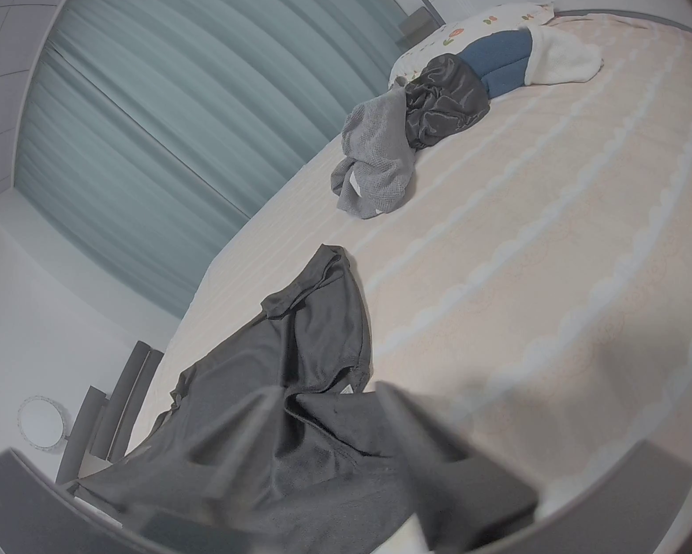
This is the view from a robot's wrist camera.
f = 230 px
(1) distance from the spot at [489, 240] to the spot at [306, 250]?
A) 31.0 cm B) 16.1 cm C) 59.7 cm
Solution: A) 31.0 cm
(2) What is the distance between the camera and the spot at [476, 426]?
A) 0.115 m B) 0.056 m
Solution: A) 0.115 m
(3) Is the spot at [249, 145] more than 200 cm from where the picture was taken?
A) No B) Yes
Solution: A) No
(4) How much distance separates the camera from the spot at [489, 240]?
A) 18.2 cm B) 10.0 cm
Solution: A) 18.2 cm
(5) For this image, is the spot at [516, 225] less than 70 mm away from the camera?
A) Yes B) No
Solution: B) No
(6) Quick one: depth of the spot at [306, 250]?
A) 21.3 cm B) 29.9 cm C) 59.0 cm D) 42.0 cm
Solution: D) 42.0 cm
